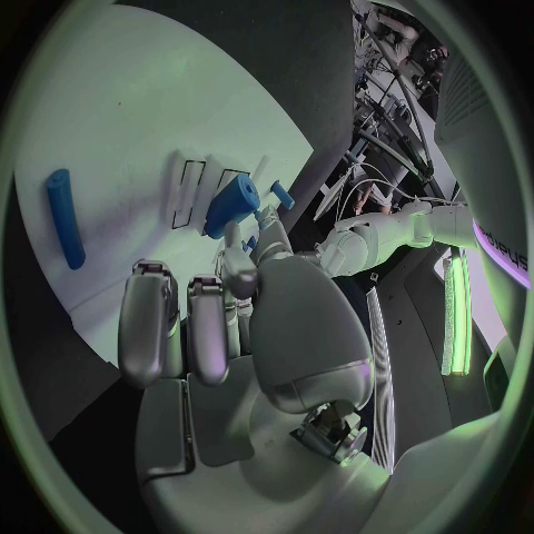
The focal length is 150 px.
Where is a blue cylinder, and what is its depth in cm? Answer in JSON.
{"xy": [239, 199], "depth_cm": 11.7}
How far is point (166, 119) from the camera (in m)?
0.061
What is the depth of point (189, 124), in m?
0.074
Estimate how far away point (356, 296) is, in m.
2.288
